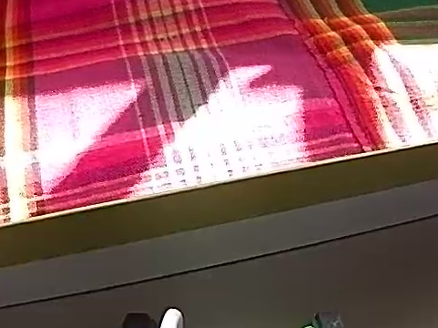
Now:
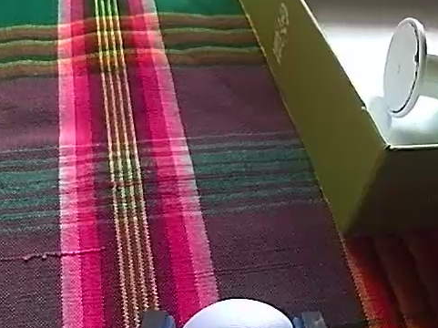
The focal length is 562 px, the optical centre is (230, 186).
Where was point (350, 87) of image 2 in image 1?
out of view
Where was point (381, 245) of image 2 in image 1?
out of view
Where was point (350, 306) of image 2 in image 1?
out of view
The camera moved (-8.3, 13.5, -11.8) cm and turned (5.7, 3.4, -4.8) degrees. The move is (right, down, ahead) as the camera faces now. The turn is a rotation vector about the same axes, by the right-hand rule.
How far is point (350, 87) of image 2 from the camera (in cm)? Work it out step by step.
Same point in image 1: out of view, so can't triangulate
Estimated depth ≈ 13.9 cm
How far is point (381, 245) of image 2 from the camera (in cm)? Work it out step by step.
Same point in image 1: out of view, so can't triangulate
Estimated depth ≈ 15.3 cm
